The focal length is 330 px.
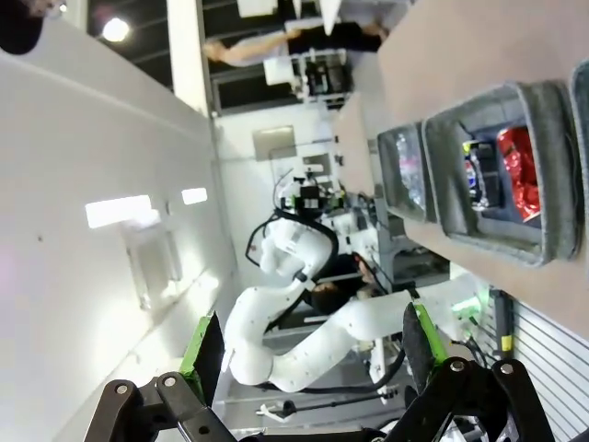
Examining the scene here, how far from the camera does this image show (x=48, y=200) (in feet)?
5.606

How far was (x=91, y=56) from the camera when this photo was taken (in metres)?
2.231

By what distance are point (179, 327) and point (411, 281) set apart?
2315 millimetres

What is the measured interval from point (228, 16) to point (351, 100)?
4.167 m

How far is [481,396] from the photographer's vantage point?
0.084 m

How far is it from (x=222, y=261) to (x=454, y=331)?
4353 mm

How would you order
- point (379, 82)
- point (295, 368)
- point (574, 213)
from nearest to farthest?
point (574, 213) < point (295, 368) < point (379, 82)

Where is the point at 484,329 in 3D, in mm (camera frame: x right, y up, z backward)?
(523, -274, -785)

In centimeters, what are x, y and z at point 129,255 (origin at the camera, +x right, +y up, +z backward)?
(-134.6, -22.6, -256.9)

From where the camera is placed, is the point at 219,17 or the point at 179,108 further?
the point at 219,17

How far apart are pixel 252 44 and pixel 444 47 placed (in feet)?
9.041

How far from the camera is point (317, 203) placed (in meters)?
0.832

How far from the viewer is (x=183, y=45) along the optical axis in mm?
4663

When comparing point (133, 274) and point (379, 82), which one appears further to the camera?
point (379, 82)

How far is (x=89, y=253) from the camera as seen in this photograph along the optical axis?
2.068 meters

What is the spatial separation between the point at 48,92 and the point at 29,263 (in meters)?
1.166

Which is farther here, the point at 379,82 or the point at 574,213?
the point at 379,82

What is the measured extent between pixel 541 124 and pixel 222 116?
5.824 meters

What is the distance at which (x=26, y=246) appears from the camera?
1466 millimetres

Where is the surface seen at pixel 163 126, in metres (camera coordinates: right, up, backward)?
(-1.505, 1.186, -3.634)

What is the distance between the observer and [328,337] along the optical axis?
2.870ft

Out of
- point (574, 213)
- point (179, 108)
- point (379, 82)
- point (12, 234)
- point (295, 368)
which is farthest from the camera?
point (179, 108)

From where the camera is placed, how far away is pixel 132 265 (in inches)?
102.11
